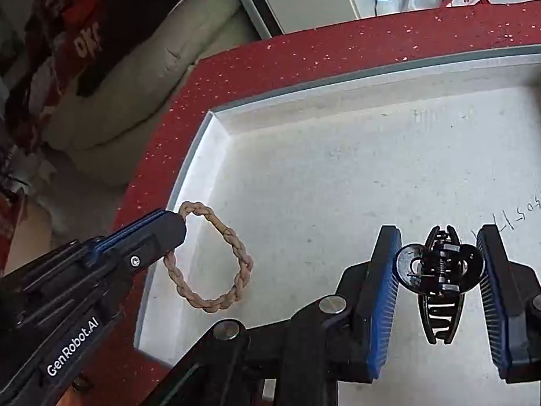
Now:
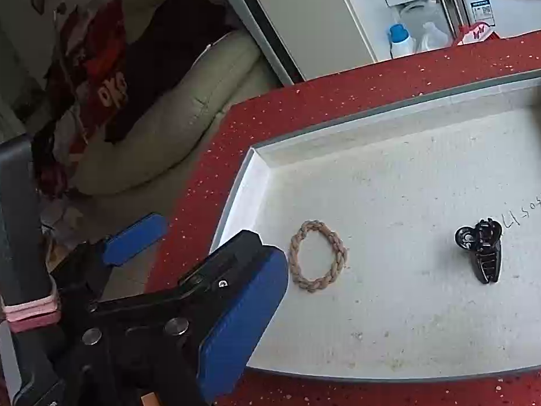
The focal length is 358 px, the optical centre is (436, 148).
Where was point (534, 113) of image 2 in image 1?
[536, 93]
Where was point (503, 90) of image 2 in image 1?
[503, 63]
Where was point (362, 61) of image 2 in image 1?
[343, 18]
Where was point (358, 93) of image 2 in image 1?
[334, 52]
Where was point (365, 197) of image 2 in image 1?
[333, 177]
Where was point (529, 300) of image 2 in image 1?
hidden
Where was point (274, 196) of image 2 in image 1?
[233, 168]
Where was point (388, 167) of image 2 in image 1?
[362, 143]
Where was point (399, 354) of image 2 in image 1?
hidden
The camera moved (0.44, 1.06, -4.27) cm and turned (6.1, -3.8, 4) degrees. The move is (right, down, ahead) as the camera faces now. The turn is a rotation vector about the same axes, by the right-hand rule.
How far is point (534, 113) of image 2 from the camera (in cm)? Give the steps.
In image 1: (536, 93)
Lens distortion: small
Corrected for the turn = (536, 93) rotated by (-6.1, 3.8, -4) degrees = (558, 123)
Disparity in x = 558 - 534 = 24 px
Pixels from centre = 558 - 436 = 122 px
Depth = (focal length * move right - pixels from centre * move ahead) / disparity = (358 * 0.44 - 122 * (-4.27)) / 24 = (157.52 - (-520.94)) / 24 = 678.46 / 24 = 28.3 cm
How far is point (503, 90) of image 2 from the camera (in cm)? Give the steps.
In image 1: (503, 63)
Lens distortion: small
Corrected for the turn = (503, 63) rotated by (-6.1, 3.8, -4) degrees = (522, 96)
Disparity in x = 522 - 503 = 19 px
Pixels from centre = 522 - 436 = 86 px
Depth = (focal length * move right - pixels from centre * move ahead) / disparity = (358 * 0.44 - 86 * (-4.27)) / 19 = (157.52 - (-367.22)) / 19 = 524.74 / 19 = 27.6 cm
